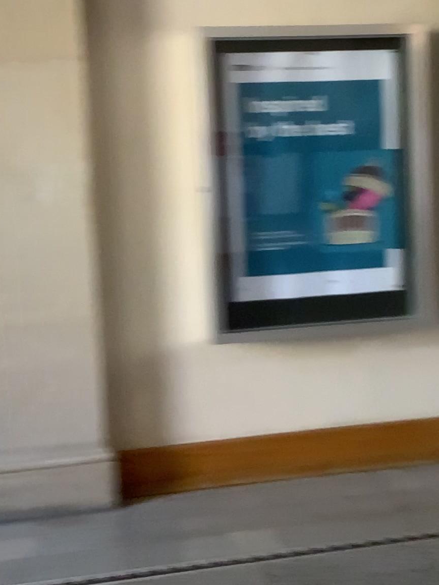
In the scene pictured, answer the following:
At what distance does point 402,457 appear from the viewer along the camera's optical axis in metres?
4.26

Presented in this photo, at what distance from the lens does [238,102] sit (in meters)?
3.80

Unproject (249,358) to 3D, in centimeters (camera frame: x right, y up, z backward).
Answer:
(15, -32, -411)

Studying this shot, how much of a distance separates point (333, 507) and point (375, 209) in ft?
4.66

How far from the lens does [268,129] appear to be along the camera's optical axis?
3.85 m

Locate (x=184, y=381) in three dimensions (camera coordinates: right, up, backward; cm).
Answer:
(-17, -43, -407)

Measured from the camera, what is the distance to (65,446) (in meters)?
3.88

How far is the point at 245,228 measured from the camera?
154 inches

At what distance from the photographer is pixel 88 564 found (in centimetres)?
338

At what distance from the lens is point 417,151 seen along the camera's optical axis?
13.2ft

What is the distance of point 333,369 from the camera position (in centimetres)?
419

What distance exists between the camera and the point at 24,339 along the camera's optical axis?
3.78m

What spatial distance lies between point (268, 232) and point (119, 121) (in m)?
0.88

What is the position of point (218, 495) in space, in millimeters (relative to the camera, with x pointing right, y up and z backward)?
(0, -952, -3964)

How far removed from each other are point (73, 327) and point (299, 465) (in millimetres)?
1318

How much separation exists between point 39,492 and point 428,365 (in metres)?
2.02
